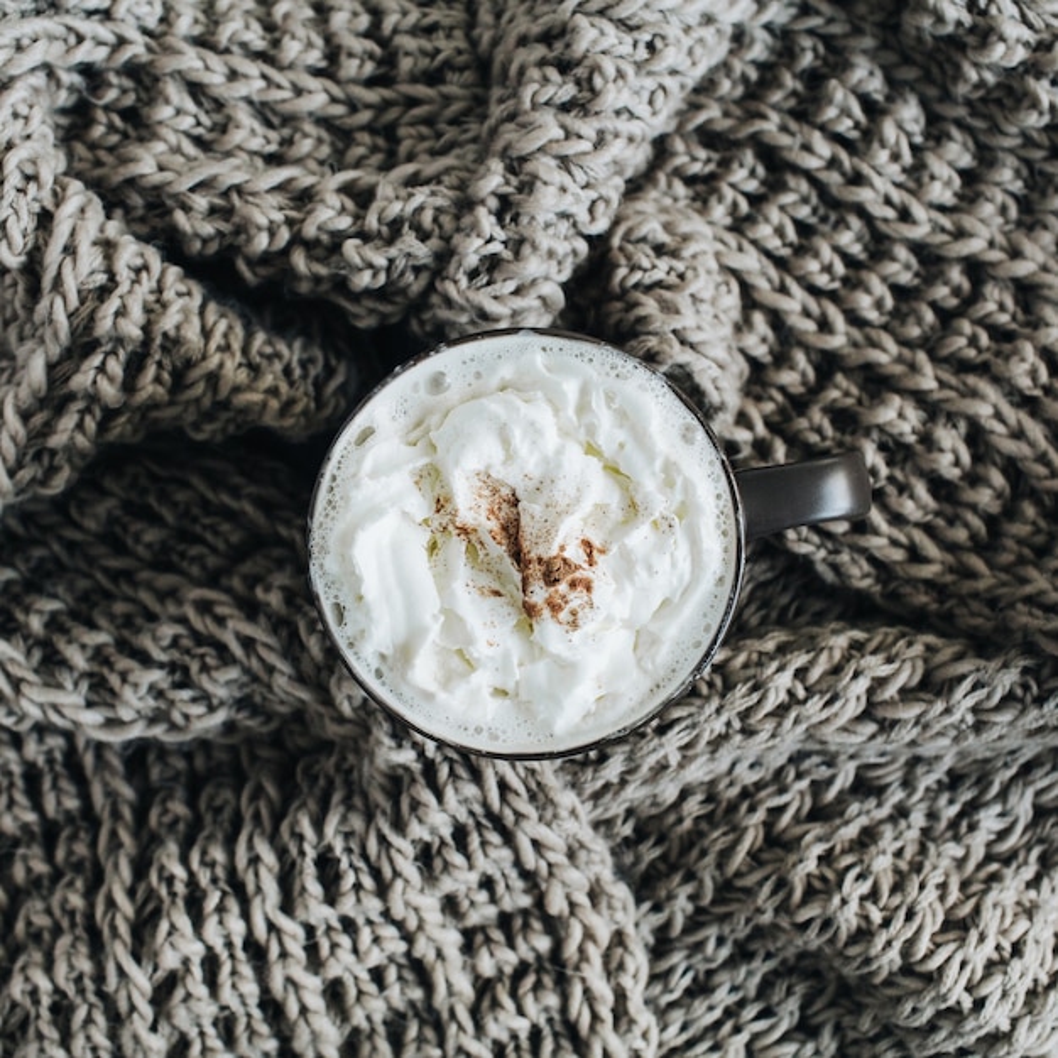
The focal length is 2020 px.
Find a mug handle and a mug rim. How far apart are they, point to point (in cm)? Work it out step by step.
Mug handle: pixel (803, 494), depth ≈ 43.3 cm
Mug rim: pixel (661, 702), depth ≈ 42.1 cm
Offset in the image plane ≈ 5.4 cm
Depth offset = 43.3 - 42.1 = 1.2 cm
Distance = sqrt(offset in the image plane^2 + depth offset^2) = sqrt(5.4^2 + 1.2^2) = 5.5 cm
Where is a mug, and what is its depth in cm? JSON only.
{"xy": [541, 543], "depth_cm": 40.7}
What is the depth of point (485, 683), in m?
0.415
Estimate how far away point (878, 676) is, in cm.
48.2
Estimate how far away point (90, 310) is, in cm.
46.0
